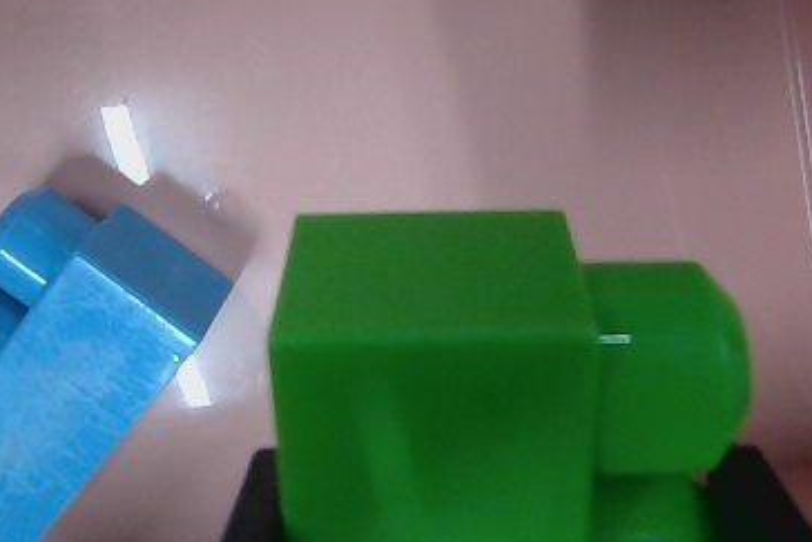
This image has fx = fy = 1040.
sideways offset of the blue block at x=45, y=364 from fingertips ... 10.7cm left.
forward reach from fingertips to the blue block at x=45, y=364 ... 9.6cm.
